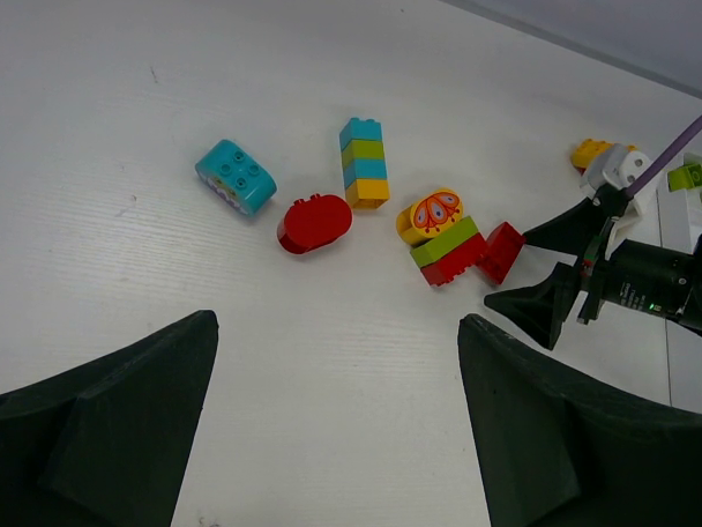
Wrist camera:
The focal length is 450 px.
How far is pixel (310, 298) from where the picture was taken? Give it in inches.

15.9 in

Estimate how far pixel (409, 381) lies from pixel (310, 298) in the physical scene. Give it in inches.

4.8 in

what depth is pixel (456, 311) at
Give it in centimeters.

45.5 cm

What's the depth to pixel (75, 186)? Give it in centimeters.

35.4 cm

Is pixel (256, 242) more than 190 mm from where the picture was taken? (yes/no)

yes

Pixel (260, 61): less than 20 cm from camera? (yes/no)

no

